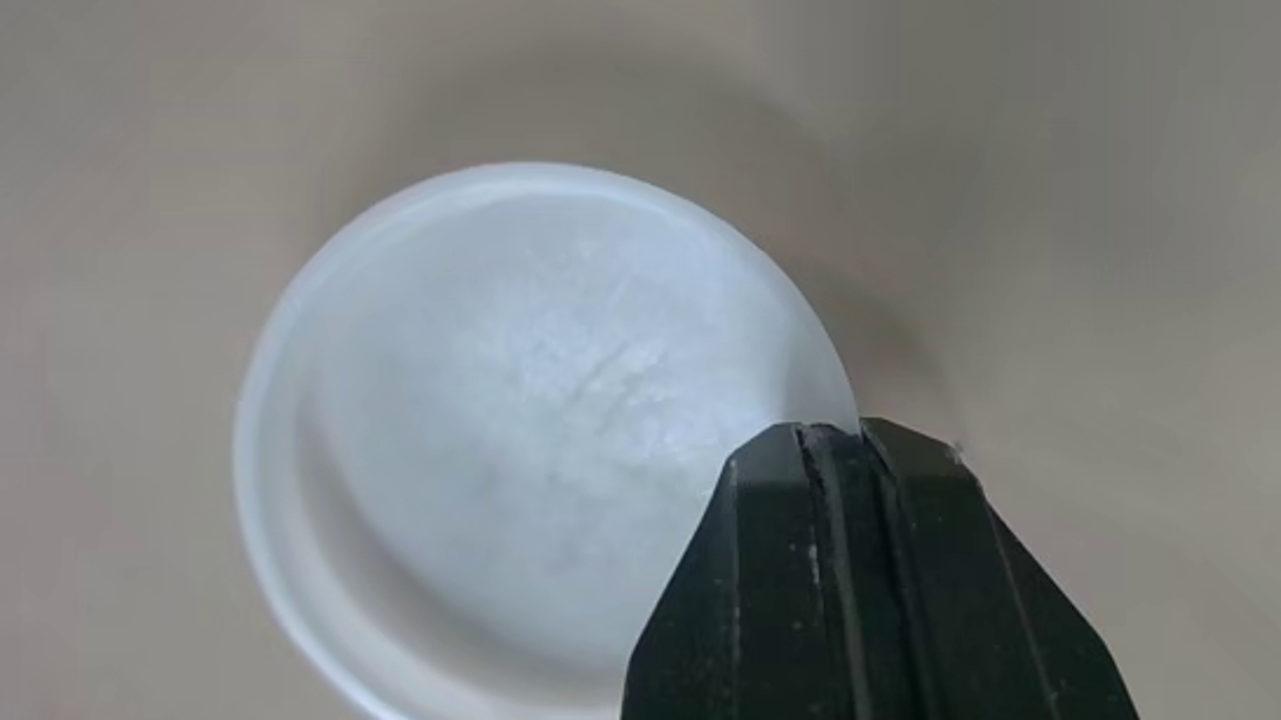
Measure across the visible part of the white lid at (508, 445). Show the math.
True span ≈ 6.6 cm
Endpoints: (336, 686), (684, 200)
Span in the image = √((684 − 336)² + (686 − 200)²) = 598 px
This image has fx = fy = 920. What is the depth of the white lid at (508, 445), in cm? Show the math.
Distance from the camera = focal length × true span ÷ span in the image = 920 × 6.6 ÷ 598 = 10.2 cm
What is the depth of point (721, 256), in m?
0.098
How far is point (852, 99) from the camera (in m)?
0.103
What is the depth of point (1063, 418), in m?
0.108
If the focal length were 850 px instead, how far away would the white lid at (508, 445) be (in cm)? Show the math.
Distance from the camera = focal length × true span ÷ span in the image = 850 × 6.6 ÷ 598 = 9.4 cm
